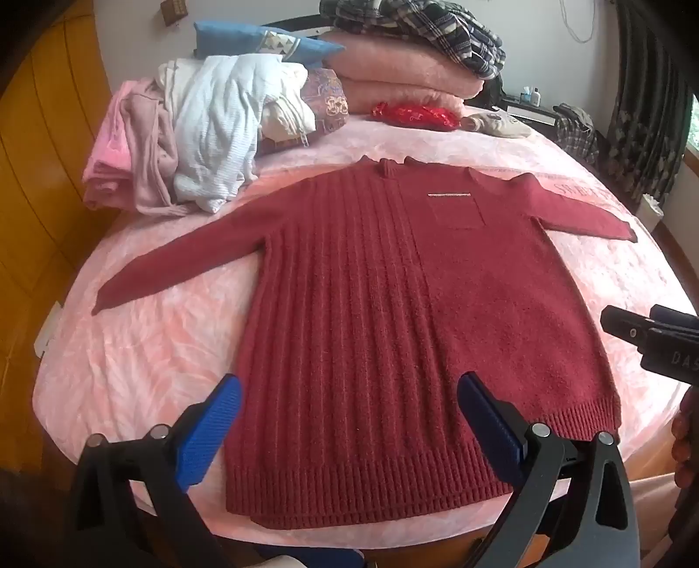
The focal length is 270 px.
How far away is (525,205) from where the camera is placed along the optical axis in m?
0.409

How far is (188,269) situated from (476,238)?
1.545ft

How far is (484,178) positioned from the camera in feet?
1.571

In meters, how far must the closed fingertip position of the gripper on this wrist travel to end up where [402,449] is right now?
0.145

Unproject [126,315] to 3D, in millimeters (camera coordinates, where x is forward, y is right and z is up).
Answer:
(352, -389, -35)

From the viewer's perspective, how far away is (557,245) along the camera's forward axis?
36.2 cm

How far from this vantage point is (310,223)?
41.9cm

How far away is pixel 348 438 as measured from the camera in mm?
227

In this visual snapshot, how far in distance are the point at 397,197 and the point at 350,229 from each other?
0.124 meters

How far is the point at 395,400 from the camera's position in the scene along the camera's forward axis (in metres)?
0.247

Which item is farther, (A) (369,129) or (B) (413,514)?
(A) (369,129)

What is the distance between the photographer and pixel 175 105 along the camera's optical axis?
0.428 m

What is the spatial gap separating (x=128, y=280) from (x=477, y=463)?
0.615 meters

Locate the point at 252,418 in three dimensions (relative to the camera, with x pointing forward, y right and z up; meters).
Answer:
(0.245, -0.100, -0.127)

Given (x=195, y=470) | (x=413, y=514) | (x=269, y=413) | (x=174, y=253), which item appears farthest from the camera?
(x=174, y=253)

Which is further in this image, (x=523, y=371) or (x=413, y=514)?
(x=523, y=371)

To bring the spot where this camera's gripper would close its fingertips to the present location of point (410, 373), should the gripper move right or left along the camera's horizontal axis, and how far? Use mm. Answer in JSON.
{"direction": "right", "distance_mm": 63}

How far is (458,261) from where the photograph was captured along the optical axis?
34.9 cm

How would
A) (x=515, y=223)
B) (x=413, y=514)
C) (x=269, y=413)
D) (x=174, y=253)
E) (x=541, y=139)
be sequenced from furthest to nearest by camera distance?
(x=541, y=139)
(x=174, y=253)
(x=515, y=223)
(x=269, y=413)
(x=413, y=514)

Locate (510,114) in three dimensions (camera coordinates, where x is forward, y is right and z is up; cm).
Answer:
(118.7, 103.8, 116.1)

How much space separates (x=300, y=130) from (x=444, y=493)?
69.8 cm

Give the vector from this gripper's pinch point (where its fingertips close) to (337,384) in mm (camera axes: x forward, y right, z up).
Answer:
(132, -11, -55)

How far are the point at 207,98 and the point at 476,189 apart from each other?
25.16 inches

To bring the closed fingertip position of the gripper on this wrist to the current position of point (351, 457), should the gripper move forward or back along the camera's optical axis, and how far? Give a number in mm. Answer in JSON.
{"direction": "forward", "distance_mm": 84}

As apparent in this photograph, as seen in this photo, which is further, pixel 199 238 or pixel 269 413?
pixel 199 238

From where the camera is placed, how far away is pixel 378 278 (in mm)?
339

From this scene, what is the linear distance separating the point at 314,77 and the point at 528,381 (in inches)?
33.40
